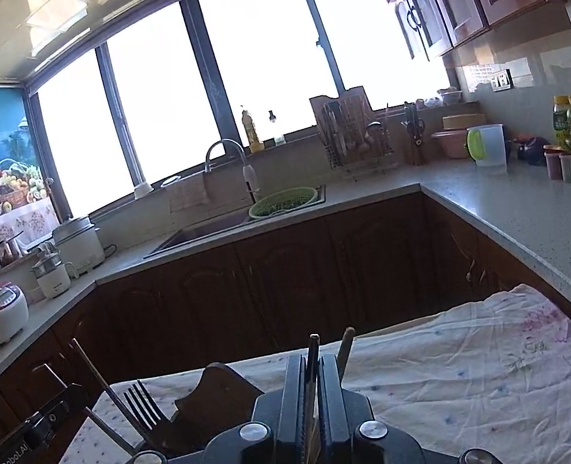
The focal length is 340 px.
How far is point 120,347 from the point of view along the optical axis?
4.659 ft

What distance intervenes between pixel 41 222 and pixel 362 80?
7.143ft

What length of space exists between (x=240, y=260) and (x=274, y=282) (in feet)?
0.507

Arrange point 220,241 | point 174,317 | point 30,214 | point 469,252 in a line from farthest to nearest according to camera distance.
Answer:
point 30,214 → point 174,317 → point 220,241 → point 469,252

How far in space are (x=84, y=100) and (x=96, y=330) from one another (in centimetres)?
155.6

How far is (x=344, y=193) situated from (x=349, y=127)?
33.9 cm

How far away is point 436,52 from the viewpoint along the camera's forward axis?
1178 millimetres

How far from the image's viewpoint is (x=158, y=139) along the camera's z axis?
197.0 cm

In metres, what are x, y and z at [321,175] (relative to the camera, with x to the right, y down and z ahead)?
(0.175, -0.279, 1.686)

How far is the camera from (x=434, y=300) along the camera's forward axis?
1242mm

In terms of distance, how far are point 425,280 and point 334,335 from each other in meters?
0.431

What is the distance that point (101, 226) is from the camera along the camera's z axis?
196.1cm

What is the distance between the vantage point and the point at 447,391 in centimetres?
32.4

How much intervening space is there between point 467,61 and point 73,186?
8.385 ft

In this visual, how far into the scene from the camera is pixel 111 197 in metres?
2.084

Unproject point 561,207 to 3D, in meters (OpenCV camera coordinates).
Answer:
(0.586, -0.075, 0.561)

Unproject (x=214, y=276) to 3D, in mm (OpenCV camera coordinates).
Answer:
(-278, 170, 1326)

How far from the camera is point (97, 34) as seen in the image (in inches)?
69.11

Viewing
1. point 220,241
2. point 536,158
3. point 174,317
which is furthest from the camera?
point 174,317

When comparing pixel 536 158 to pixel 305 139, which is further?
pixel 305 139

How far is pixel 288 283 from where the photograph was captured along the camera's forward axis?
4.276 ft

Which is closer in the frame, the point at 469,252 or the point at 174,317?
the point at 469,252
